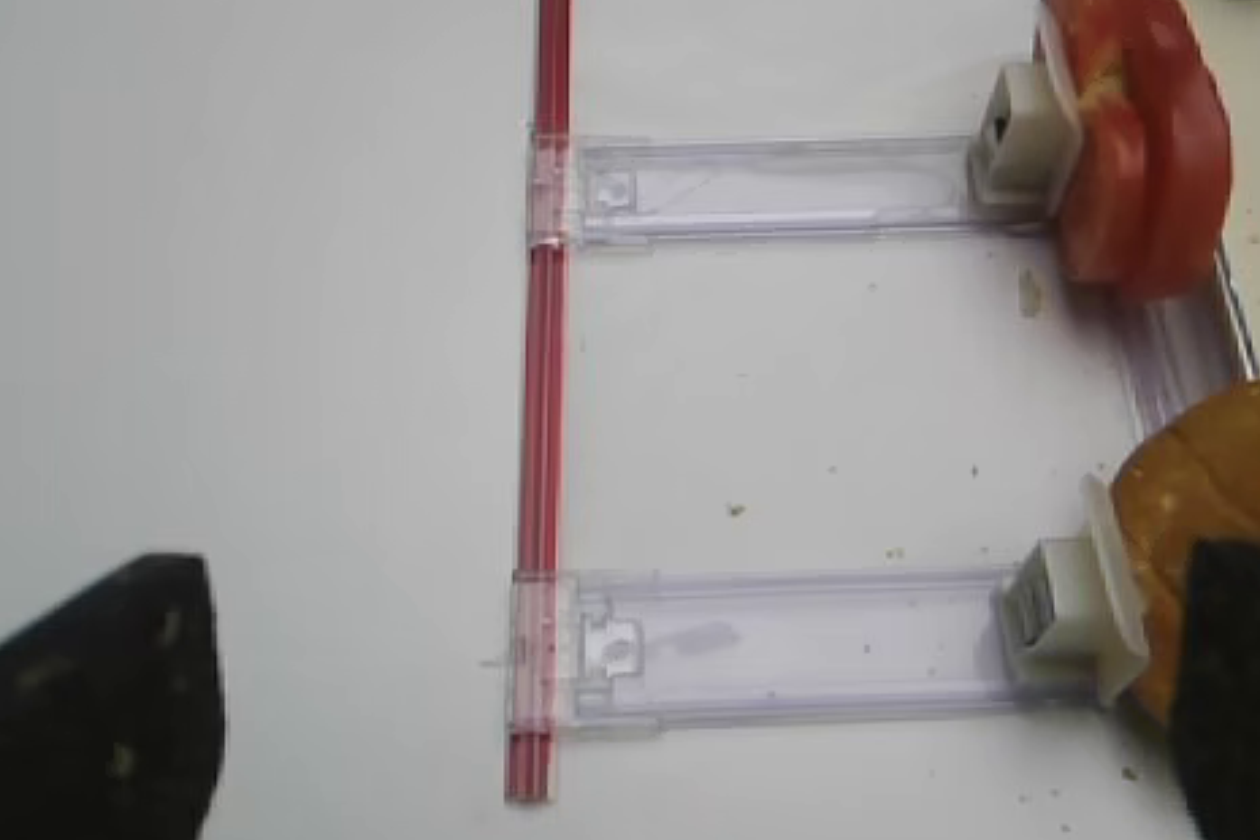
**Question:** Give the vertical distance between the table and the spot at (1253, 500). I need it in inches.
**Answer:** 1.8 in

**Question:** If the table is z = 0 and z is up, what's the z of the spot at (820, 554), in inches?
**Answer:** 0.0 in

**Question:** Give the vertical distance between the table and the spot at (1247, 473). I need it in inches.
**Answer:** 1.8 in

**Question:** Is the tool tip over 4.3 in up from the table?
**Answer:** Yes

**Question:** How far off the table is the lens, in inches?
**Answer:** 12.8 in

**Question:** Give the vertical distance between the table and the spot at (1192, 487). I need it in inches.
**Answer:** 1.5 in

